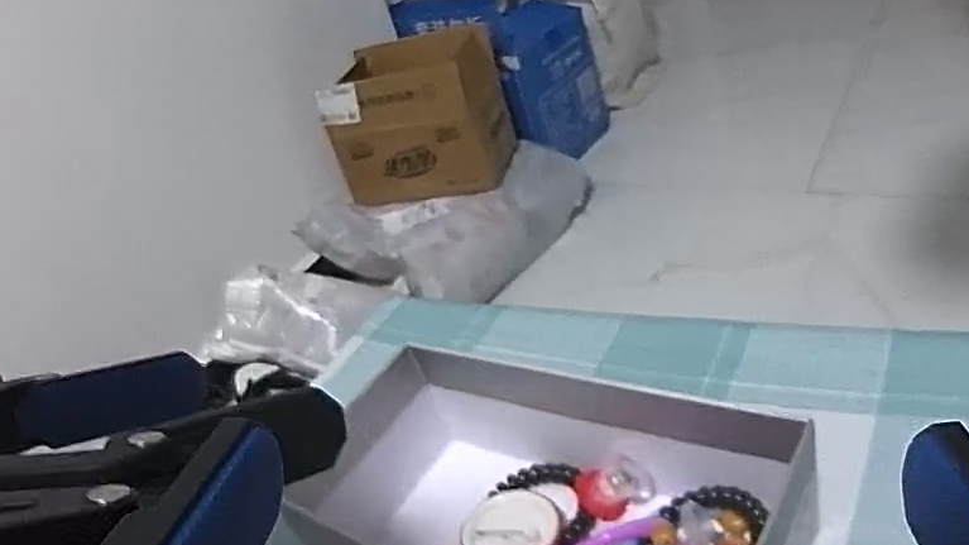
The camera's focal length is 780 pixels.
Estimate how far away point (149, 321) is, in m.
1.004
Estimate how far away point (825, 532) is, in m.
0.268
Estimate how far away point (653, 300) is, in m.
1.110
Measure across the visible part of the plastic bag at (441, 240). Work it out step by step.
True size ≈ 42.2 cm
Edges: (346, 269), (588, 196)
Size in pixels = √((588 - 346)² + (269 - 196)²) = 253 px
